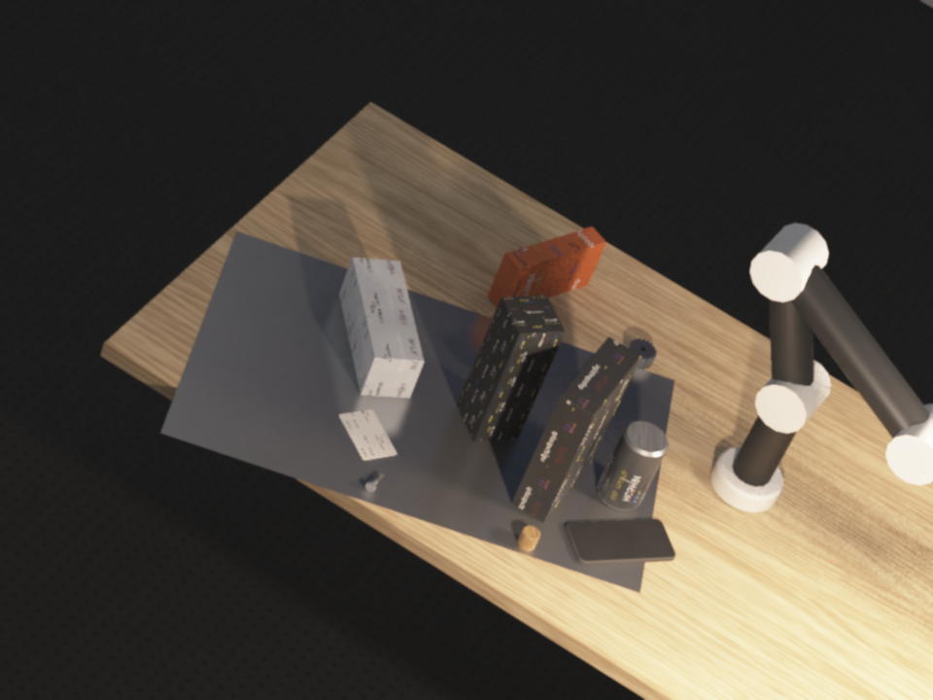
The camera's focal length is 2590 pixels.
depth reading for the gear at (x=644, y=351) (metres) = 3.85
depth reading for the box at (x=548, y=266) (metres) = 3.84
depth reading for the point at (x=318, y=468) (metres) = 3.52
depth reading for the point at (x=484, y=368) (metres) = 3.60
depth reading for the can at (x=633, y=465) (metres) = 3.57
depth reading for the point at (x=556, y=454) (metres) = 3.49
